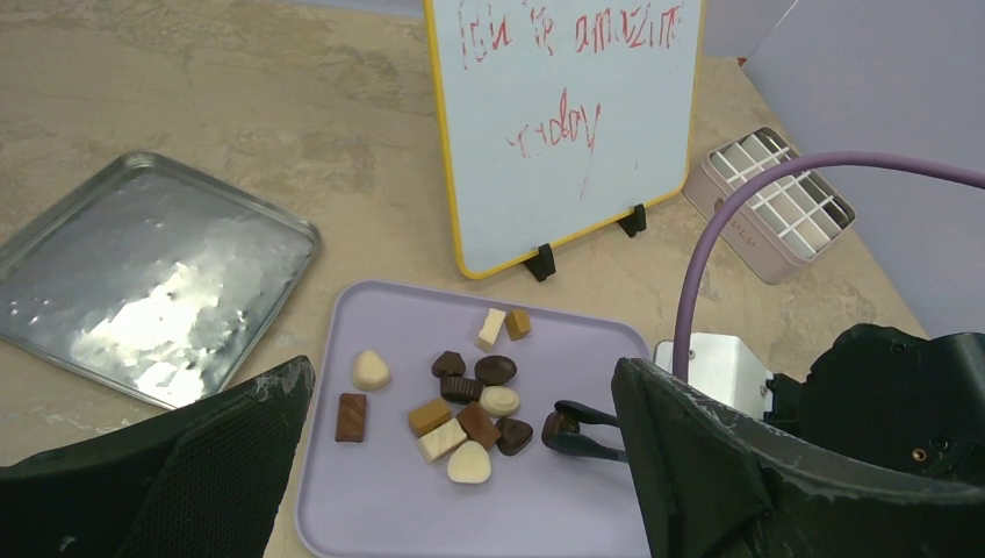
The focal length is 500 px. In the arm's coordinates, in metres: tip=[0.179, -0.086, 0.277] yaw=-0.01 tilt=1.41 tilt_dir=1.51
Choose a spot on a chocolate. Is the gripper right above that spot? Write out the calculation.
Chocolate: at (494, 366)
Spot straight below the gripper: (377, 507)
Gap right in the image ≈ 0.082 m
Gap up in the image ≈ 0.112 m
Image right, in the arm's axes = (cos(yaw), sin(yaw)) = (cos(-0.01), sin(-0.01)) = (1.000, -0.010)
Image up, in the arm's axes = (-sin(yaw), cos(yaw)) = (0.010, 1.000)
Move = gap right × image right + gap up × image up = 0.082 × (1.000, -0.010) + 0.112 × (0.010, 1.000) = (0.083, 0.111) m
Goal = tip + move = (0.179, -0.086) + (0.083, 0.111) = (0.262, 0.025) m
Length of the move = √(0.083² + 0.111²) = 0.139 m
Lined up (within 0.02 m)? 0.139 ≥ 0.02, so no
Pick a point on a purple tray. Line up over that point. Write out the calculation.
Purple tray: at (385, 506)
Spot straight below the gripper: (377, 507)
Gap right in the image ≈ 0.005 m
Gap up in the image ≈ 0.001 m
Image right, in the arm's axes = (cos(yaw), sin(yaw)) = (cos(-0.01), sin(-0.01)) = (1.000, -0.010)
Image up, in the arm's axes = (-sin(yaw), cos(yaw)) = (0.010, 1.000)
Move = gap right × image right + gap up × image up = 0.005 × (1.000, -0.010) + 0.001 × (0.010, 1.000) = (0.005, 0.001) m
Goal = tip + move = (0.179, -0.086) + (0.005, 0.001) = (0.184, -0.085) m
Length of the move = √(0.005² + 0.001²) = 0.005 m
Lined up to begin with (within 0.02 m)? 0.005 < 0.02, so yes
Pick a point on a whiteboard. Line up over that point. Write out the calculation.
Whiteboard: at (566, 74)
Spot straight below the gripper: (377, 507)
Gap right in the image ≈ 0.106 m
Gap up in the image ≈ 0.339 m
Image right, in the arm's axes = (cos(yaw), sin(yaw)) = (cos(-0.01), sin(-0.01)) = (1.000, -0.010)
Image up, in the arm's axes = (-sin(yaw), cos(yaw)) = (0.010, 1.000)
Move = gap right × image right + gap up × image up = 0.106 × (1.000, -0.010) + 0.339 × (0.010, 1.000) = (0.109, 0.338) m
Goal = tip + move = (0.179, -0.086) + (0.109, 0.338) = (0.288, 0.252) m
Length of the move = √(0.109² + 0.338²) = 0.355 m
Lined up to begin with (within 0.02 m)? 0.355 ≥ 0.02, so no
